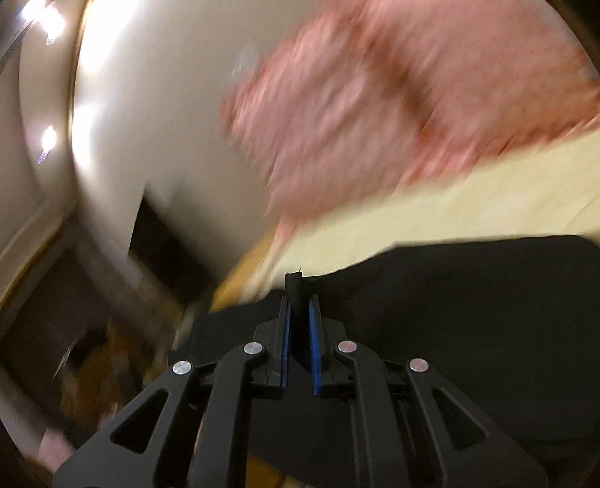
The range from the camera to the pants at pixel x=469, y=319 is 0.5 feet.
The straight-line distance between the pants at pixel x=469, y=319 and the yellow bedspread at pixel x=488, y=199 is 0.6 feet.
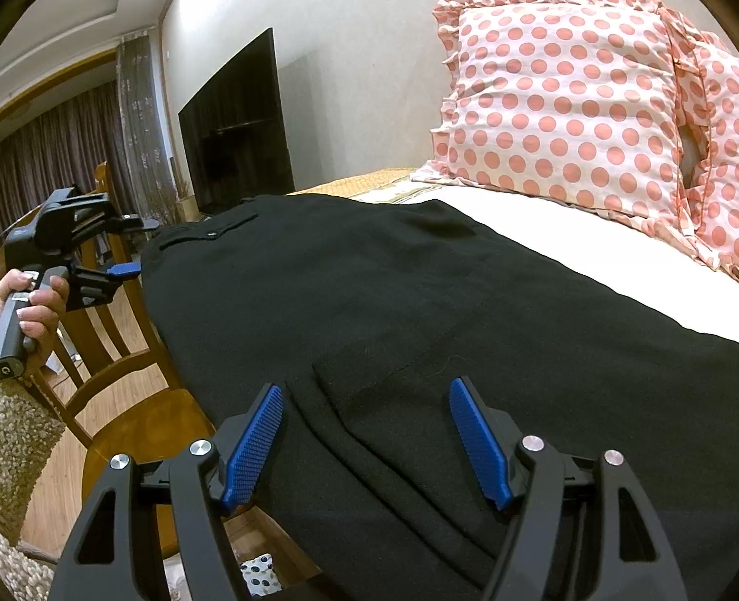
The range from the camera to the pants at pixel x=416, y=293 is 0.6 feet.
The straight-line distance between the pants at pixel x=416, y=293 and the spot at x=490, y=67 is 1.5 feet.
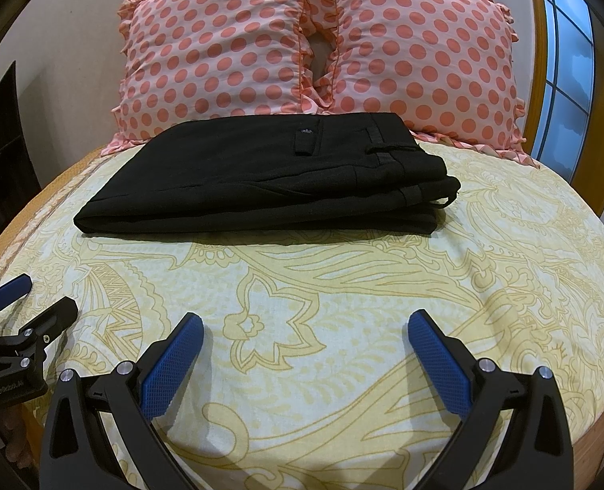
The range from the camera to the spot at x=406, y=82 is 1.0 feet.
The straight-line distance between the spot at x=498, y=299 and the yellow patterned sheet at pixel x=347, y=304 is 0.3 feet.
